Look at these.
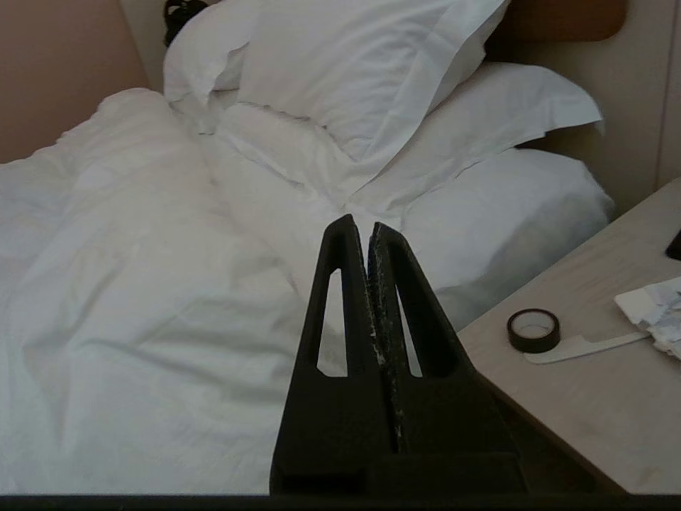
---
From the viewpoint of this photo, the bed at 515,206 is 63 centimetres away.
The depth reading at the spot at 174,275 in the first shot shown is 47 centimetres.
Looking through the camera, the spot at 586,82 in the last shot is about 73 centimetres away.
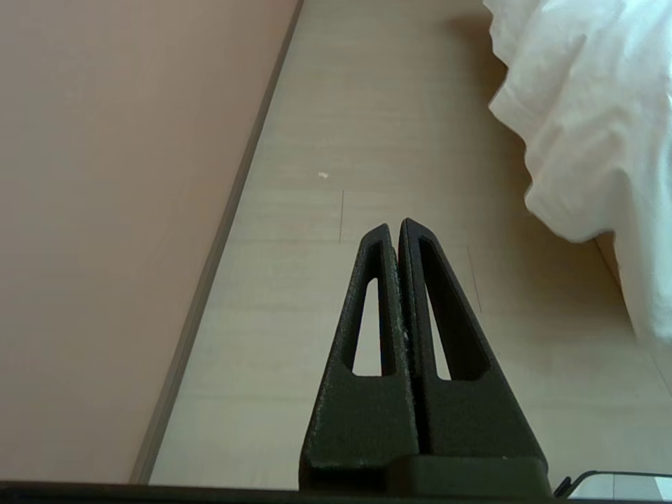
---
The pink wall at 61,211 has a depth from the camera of 50 centimetres.
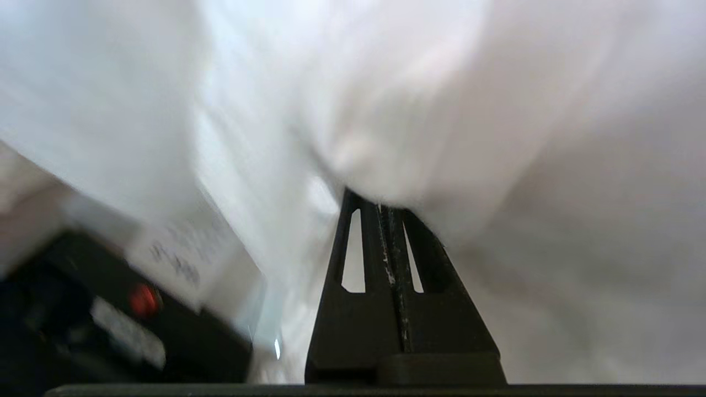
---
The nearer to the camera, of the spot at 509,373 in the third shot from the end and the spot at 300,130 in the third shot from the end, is the spot at 509,373 in the third shot from the end.
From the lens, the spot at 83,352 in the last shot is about 38 centimetres away.
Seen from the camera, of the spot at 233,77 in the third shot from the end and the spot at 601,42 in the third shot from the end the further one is the spot at 233,77 in the third shot from the end.
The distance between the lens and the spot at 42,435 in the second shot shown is 47 centimetres.
